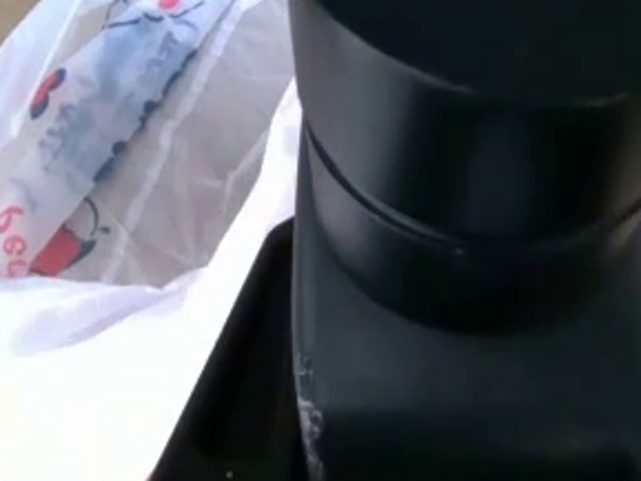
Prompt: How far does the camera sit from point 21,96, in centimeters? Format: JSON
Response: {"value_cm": 38.6}

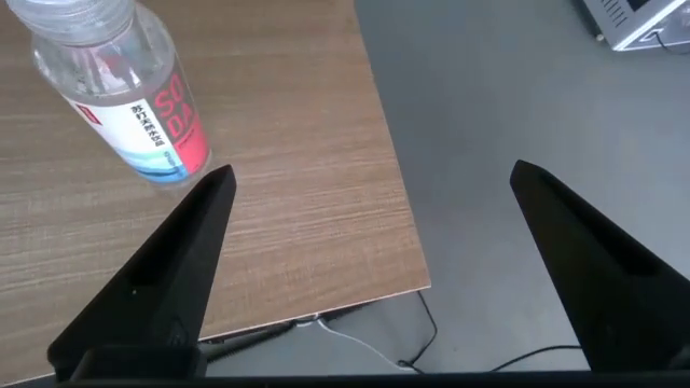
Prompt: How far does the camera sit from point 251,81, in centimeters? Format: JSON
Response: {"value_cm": 35.2}

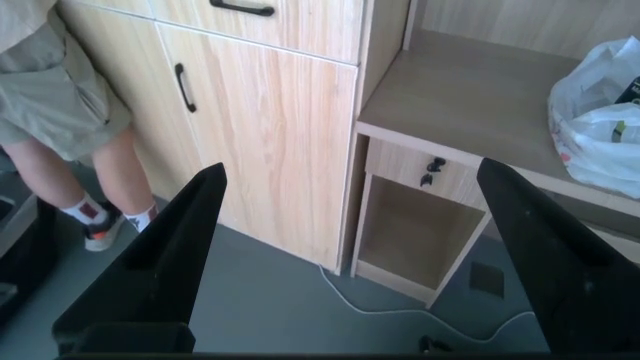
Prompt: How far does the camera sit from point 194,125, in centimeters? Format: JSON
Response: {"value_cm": 78.9}

